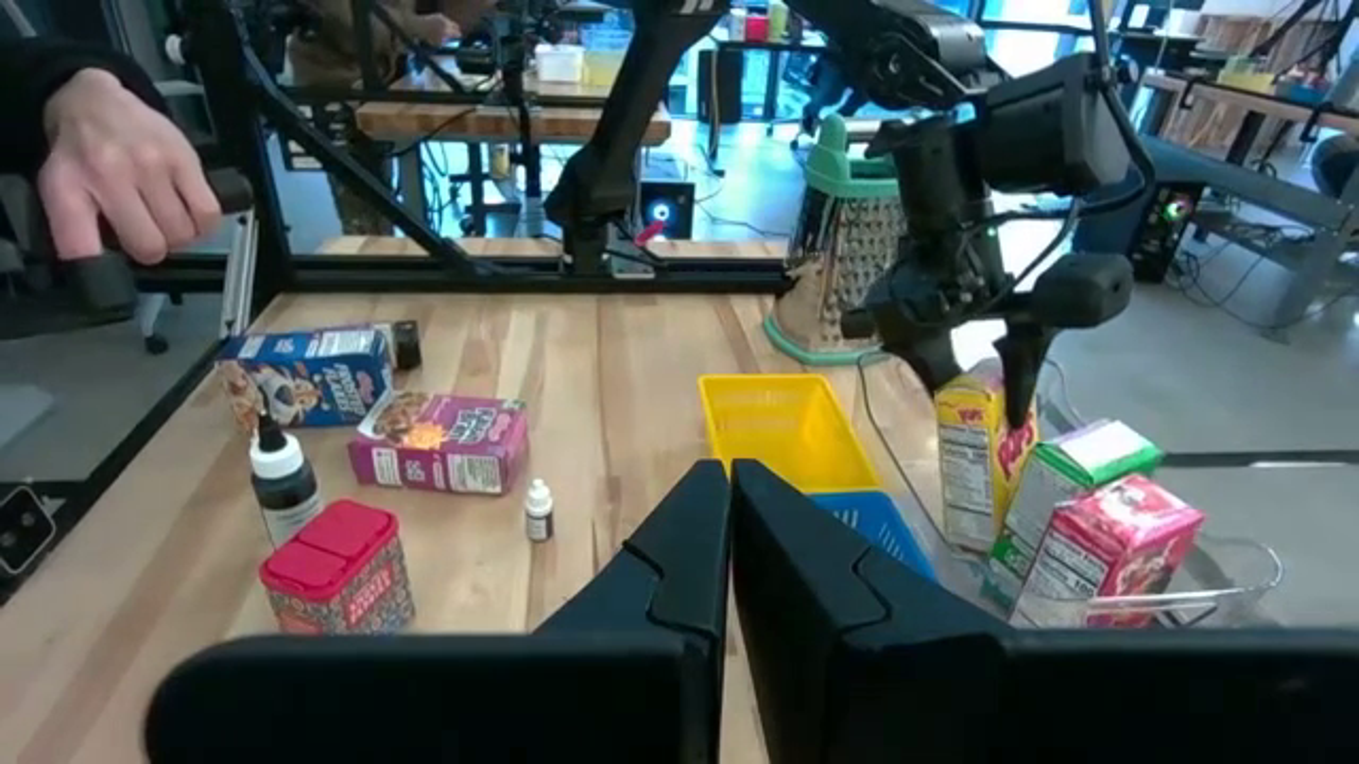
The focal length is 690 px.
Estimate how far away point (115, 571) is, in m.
0.446
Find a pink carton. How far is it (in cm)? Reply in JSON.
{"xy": [440, 442], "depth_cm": 51.6}
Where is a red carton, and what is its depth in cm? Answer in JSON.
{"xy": [332, 576], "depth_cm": 35.5}
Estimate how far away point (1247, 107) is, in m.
2.567
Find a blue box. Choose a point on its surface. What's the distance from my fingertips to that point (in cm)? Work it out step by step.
Where the fingertips would meet: pixel (740, 500), depth ≈ 10.9 cm
Blue box: pixel (313, 372), depth ≈ 55.8 cm
Ahead = object depth - fingertip depth = 55.8 - 10.9 = 44.9 cm
Right of the fingertips ≈ -30.4 cm
Down from the fingertips ≈ -2.8 cm
Distance = sqrt(ahead^2 + right^2 + down^2) = sqrt(44.9^2 + (-30.4)^2 + (-2.8)^2) = 54.3 cm
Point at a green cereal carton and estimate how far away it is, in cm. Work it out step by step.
Pixel: (1101, 453)
Opposite edges: (987, 563), (1126, 426)
Size in the image = sqrt((1126 - 987)^2 + (563 - 426)^2) = 195 px
Real size ≈ 12.1 cm
Distance from the camera = focal length * real size / size in the image = 690 * 12.1 / 195 = 42.8 cm
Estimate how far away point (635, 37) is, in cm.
62.6
